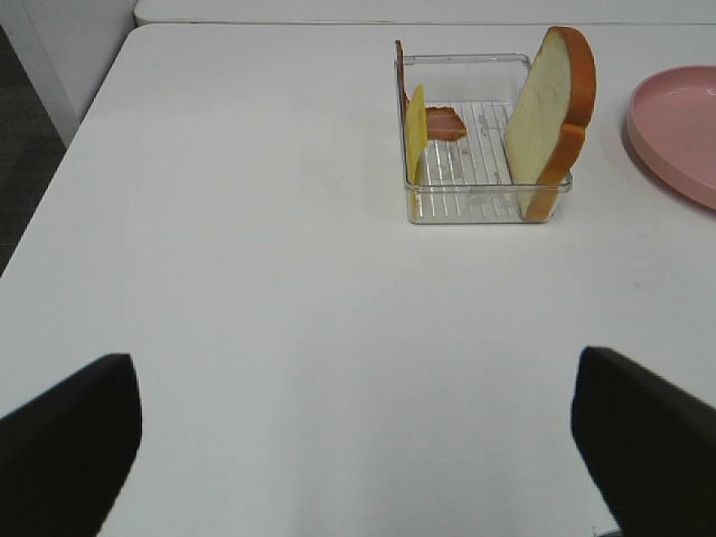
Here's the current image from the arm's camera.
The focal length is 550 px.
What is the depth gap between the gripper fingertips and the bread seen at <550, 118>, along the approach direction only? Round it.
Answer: 13 inches
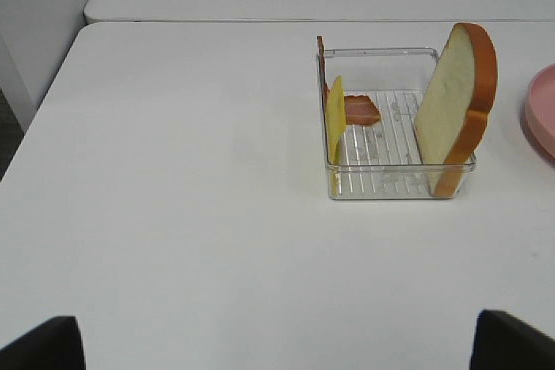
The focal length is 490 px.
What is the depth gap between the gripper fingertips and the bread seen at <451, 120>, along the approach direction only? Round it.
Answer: 13 inches
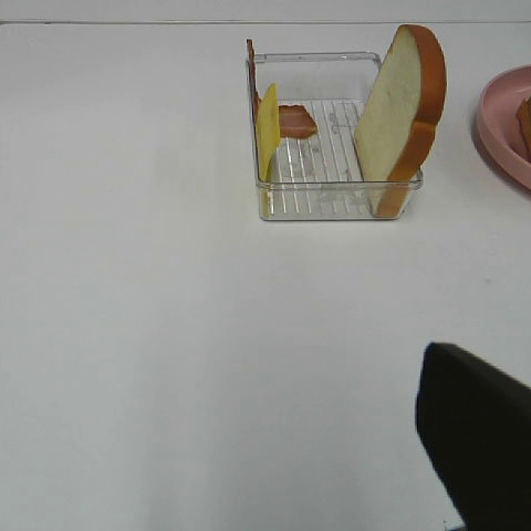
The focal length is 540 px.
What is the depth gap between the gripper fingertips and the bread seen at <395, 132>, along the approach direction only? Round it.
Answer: 13 inches
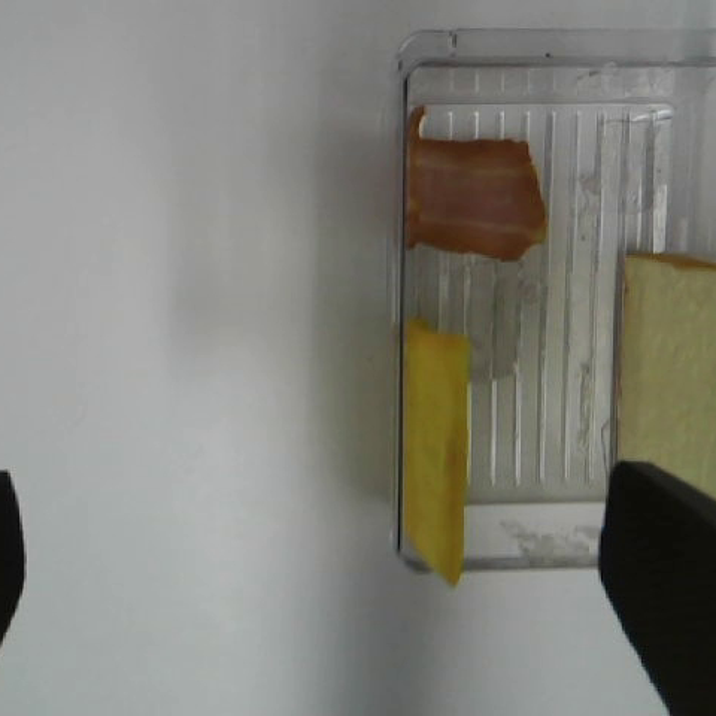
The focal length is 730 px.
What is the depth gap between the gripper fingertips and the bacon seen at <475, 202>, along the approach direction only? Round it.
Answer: 8 inches
